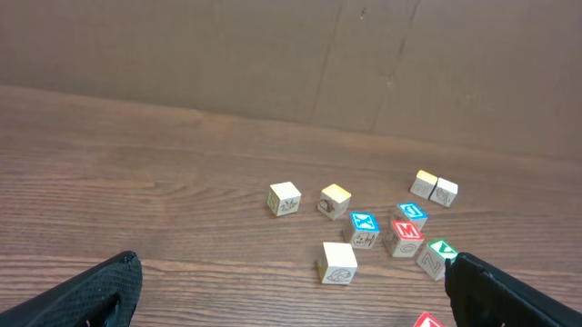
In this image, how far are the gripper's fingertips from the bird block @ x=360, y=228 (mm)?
257 millimetres, roughly.
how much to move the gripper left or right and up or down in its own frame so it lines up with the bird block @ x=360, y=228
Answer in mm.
You'd move 78 millimetres to the right and 142 millimetres down.
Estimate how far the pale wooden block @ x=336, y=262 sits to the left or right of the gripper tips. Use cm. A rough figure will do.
4 centimetres to the right or so.
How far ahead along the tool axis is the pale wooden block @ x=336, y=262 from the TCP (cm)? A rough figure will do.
14 centimetres along the approach axis.
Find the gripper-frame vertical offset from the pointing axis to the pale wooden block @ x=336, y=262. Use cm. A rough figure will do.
Shift 14 centimetres down.
